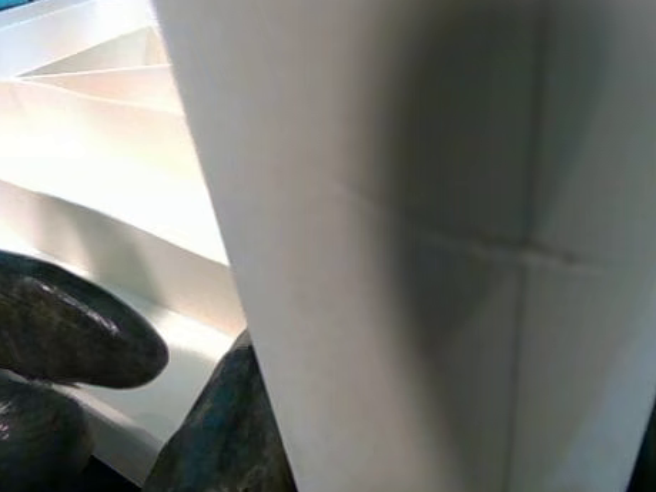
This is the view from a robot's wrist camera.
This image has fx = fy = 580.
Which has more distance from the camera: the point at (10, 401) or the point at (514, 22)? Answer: point at (10, 401)
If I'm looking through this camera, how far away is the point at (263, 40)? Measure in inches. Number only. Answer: 2.0
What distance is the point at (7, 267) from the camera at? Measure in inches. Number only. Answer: 5.4
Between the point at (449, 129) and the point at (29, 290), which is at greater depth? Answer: point at (29, 290)
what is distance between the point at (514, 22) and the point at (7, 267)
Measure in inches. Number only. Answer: 5.2
